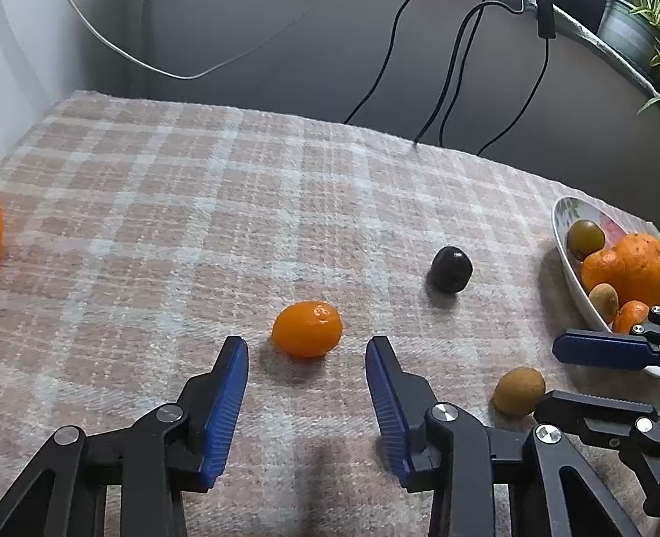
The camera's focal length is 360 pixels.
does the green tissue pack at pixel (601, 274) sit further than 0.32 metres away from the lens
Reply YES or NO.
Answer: Not visible
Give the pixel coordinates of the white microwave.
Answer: Can't see any white microwave
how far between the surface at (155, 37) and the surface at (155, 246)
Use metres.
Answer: About 0.326 metres
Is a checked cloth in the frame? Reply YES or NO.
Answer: YES
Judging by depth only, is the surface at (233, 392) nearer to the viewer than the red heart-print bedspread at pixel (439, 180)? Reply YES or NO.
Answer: Red heart-print bedspread not visible
